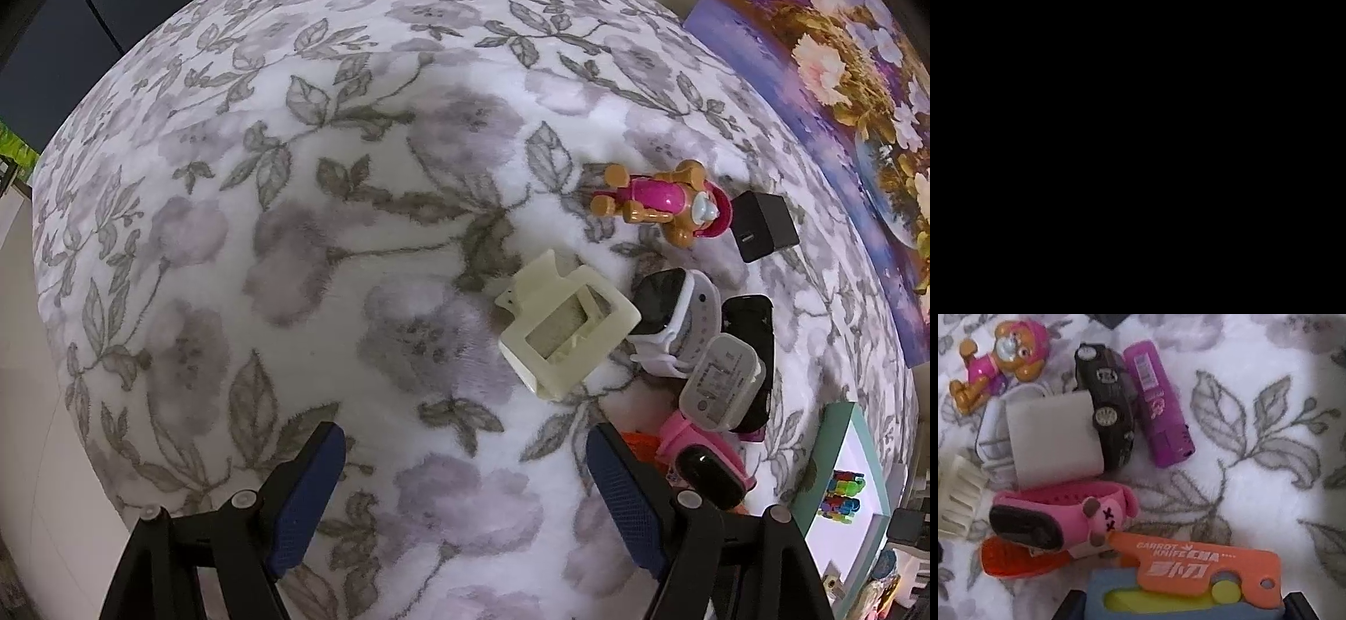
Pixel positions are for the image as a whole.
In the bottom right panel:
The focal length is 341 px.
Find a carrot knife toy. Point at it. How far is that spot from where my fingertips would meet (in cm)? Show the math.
Where the fingertips would meet: pixel (1184, 598), depth: about 12.9 cm
Carrot knife toy: pixel (1187, 608), depth: about 10.4 cm
Ahead = object depth - fingertip depth = 10.4 - 12.9 = -2.5 cm
Right of the fingertips: about 0.1 cm
Down from the fingertips: about -0.4 cm
Total distance = sqrt(ahead^2 + right^2 + down^2) = sqrt((-2.5)^2 + 0.1^2 + (-0.4)^2) = 2.5 cm
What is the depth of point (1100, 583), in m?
0.110
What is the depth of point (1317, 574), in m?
0.138
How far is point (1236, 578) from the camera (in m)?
0.109
